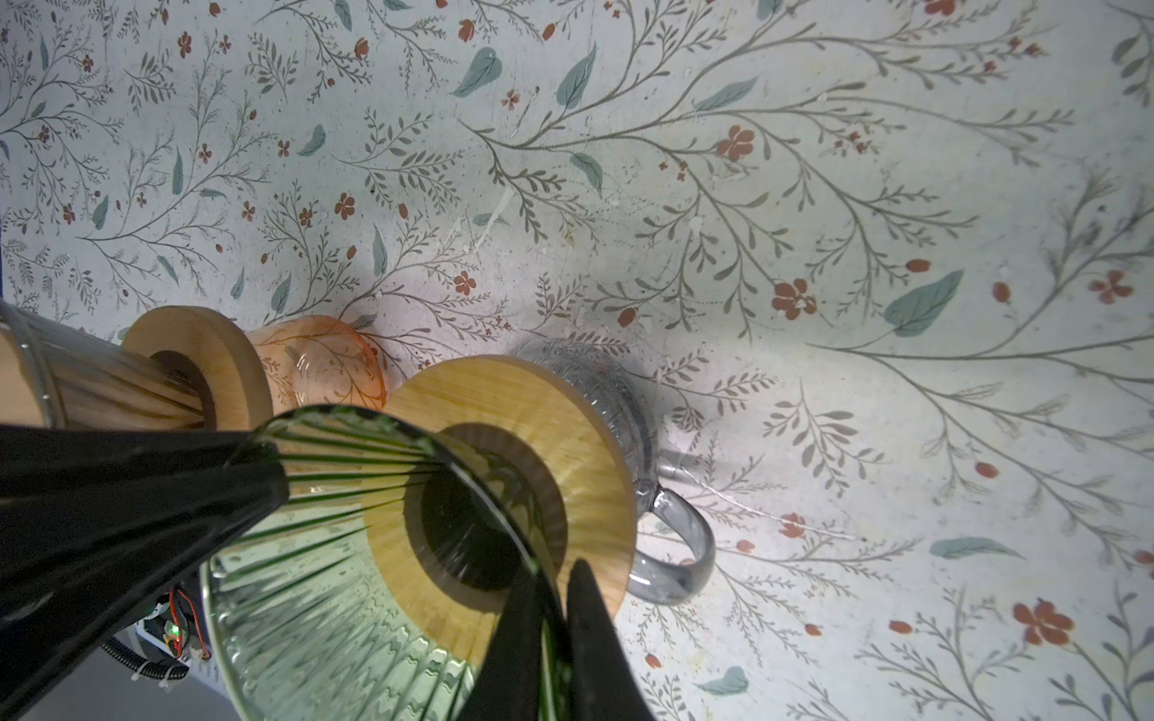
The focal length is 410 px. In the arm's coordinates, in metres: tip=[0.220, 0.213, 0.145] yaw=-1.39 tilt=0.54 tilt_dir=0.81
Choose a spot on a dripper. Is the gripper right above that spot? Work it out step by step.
Dripper: at (325, 593)
Going straight down, the gripper lands at: (584, 526)
Gap right in the image ≈ -0.070 m
Gap up in the image ≈ -0.016 m
Image right, in the arm's axes = (cos(yaw), sin(yaw)) = (cos(-1.39), sin(-1.39)) = (0.180, -0.984)
Image up, in the arm's axes = (-sin(yaw), cos(yaw)) = (0.984, 0.180)
Move = gap right * image right + gap up * image up = -0.070 * (0.180, -0.984) + (-0.016) * (0.984, 0.180) = (-0.028, 0.066) m
Goal = tip + move = (0.220, 0.213) + (-0.028, 0.066) = (0.192, 0.279) m
Distance to move = sqrt((-0.028)^2 + 0.066^2) = 0.072 m
Lined up (within 0.02 m)? 0.072 >= 0.02, so no
